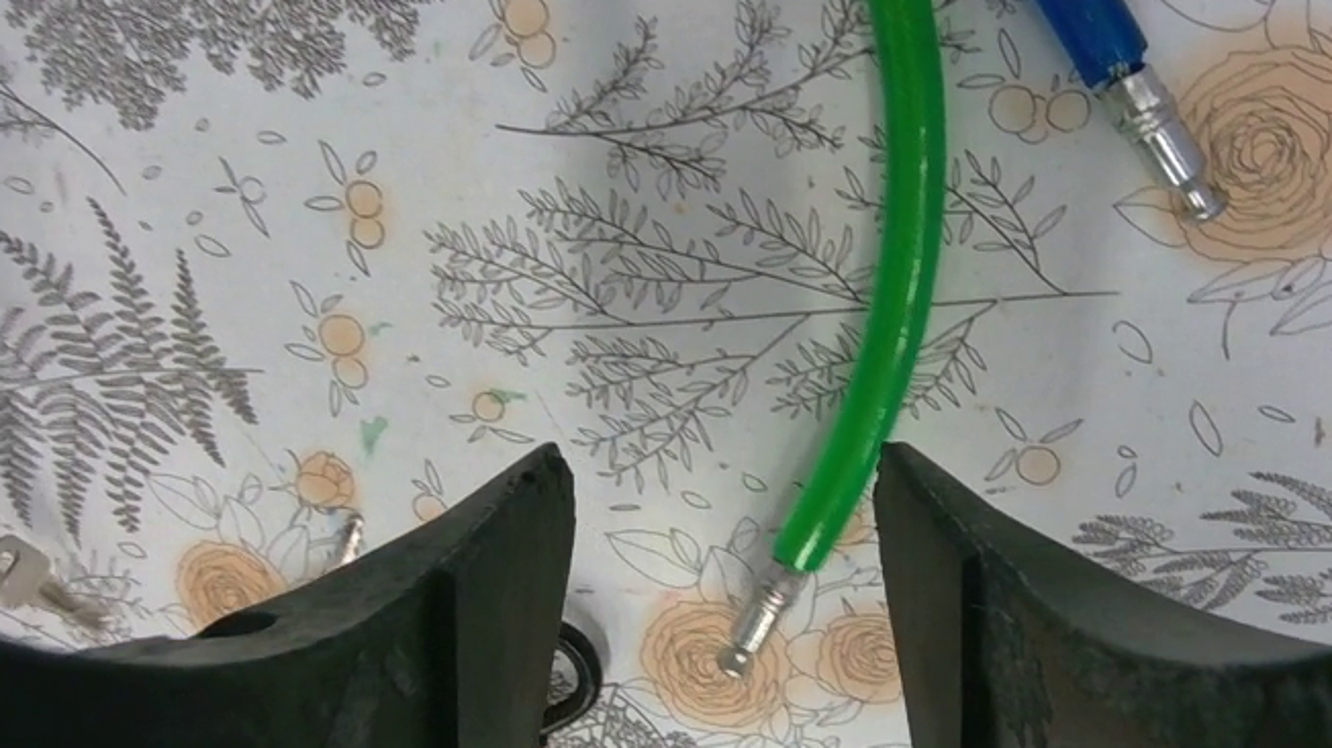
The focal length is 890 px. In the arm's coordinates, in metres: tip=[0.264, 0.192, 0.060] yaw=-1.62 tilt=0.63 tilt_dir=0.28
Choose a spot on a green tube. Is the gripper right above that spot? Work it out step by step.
Green tube: pixel (812, 520)
Where the gripper would land: (783, 368)
Error right in the image ≈ 0.009 m
Error up in the image ≈ -0.032 m
Image right, in the arm's axes = (cos(yaw), sin(yaw)) = (cos(-1.62), sin(-1.62)) = (-0.049, -0.999)
Image up, in the arm's axes = (-sin(yaw), cos(yaw)) = (0.999, -0.049)
Move = error right * image right + error up * image up = 0.009 * (-0.049, -0.999) + (-0.032) * (0.999, -0.049) = (-0.032, -0.007) m
Target = tip + move = (0.264, 0.192) + (-0.032, -0.007) = (0.232, 0.185) m
Distance to move = sqrt((-0.032)^2 + (-0.007)^2) = 0.033 m
Lined up (within 0.02 m)? 0.033 >= 0.02, so no
